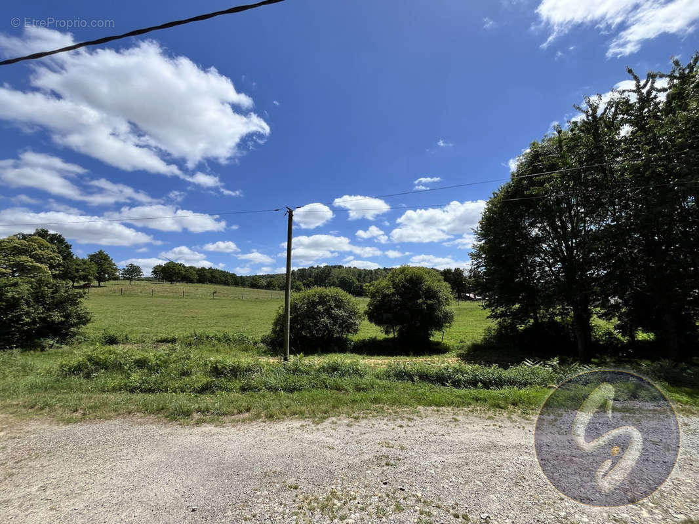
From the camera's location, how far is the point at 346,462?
4.12 metres

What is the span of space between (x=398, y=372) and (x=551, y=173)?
12.2 meters

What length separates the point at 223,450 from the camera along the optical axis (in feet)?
14.8

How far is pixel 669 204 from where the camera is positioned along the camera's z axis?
10227 mm

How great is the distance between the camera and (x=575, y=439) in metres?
4.68

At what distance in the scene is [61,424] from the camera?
5582mm

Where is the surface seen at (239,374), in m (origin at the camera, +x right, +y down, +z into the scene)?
(-3.53, 3.63, 8.73)

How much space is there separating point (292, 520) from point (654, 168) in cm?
1630

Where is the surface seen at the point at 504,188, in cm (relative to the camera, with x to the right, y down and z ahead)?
(987, -466, 1731)

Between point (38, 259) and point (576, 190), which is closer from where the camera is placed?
point (576, 190)

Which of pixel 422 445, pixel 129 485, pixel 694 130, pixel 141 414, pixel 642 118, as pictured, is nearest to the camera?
pixel 129 485

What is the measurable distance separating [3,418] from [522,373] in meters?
13.1

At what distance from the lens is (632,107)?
41.4ft

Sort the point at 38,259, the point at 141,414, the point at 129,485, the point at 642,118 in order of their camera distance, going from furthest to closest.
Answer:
the point at 38,259, the point at 642,118, the point at 141,414, the point at 129,485

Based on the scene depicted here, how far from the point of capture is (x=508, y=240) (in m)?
16.1

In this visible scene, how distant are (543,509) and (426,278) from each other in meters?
16.0

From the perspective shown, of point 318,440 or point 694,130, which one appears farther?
point 694,130

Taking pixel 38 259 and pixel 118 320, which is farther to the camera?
pixel 38 259

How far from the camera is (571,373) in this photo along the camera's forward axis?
8484 millimetres

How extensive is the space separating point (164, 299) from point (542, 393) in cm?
5781

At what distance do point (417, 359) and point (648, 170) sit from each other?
12790mm

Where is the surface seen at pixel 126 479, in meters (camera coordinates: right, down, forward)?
(-3.07, 3.00, 3.74)

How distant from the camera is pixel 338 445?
4633mm
